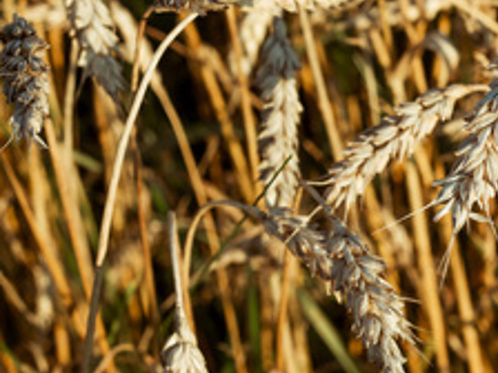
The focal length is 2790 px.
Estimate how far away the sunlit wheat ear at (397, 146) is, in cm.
104.4
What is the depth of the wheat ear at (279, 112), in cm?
110.4
